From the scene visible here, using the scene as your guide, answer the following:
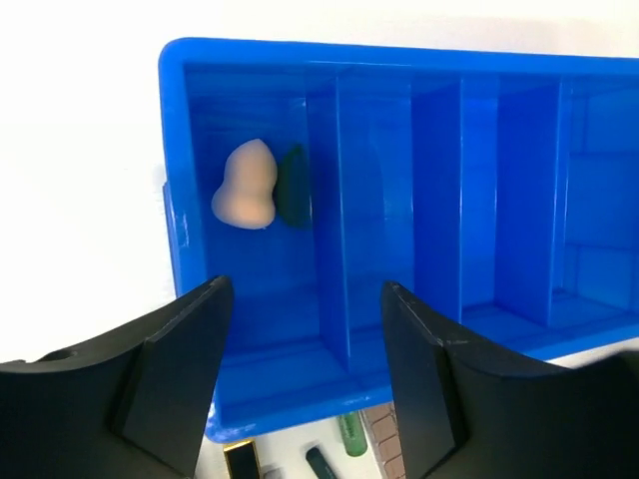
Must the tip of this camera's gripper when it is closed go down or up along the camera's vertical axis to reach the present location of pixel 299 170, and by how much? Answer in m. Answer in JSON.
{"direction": "up", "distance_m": 0.066}

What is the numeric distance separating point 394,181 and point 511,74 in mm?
104

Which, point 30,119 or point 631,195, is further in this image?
point 631,195

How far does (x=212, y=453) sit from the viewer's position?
0.953 feet

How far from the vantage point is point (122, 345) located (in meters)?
0.083

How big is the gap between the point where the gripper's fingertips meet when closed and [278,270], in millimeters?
133

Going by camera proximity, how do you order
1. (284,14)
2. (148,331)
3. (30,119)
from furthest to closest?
(284,14), (30,119), (148,331)

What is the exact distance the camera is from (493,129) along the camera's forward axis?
320 millimetres

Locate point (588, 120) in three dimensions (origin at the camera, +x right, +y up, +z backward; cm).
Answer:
(22.8, 10.4, -32.8)

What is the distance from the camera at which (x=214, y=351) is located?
12.9 cm

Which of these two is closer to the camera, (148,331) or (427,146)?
(148,331)

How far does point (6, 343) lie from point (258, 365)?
15.4 centimetres

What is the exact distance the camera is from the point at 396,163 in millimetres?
296

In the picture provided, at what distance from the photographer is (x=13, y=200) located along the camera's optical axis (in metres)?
0.228

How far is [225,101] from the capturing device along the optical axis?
0.248 metres

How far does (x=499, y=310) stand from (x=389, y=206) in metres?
0.135

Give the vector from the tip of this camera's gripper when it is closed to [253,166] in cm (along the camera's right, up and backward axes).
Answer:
(-3.3, 6.2, -8.4)

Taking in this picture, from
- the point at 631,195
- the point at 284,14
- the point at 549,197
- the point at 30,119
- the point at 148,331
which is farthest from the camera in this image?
the point at 631,195

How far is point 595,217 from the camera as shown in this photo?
333mm

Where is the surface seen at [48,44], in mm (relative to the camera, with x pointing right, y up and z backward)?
(-155, 114, -222)

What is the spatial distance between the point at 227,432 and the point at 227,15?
0.248 metres

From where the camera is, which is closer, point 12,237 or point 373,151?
point 12,237

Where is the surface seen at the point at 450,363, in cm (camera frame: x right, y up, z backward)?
(2.4, -2.2, -7.2)

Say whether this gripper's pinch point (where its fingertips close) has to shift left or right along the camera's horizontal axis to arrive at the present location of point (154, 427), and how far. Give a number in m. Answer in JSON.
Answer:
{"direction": "left", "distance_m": 0.030}

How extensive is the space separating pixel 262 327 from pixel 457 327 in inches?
8.13

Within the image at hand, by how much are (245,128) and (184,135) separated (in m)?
0.087

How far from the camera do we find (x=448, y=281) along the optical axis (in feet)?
0.895
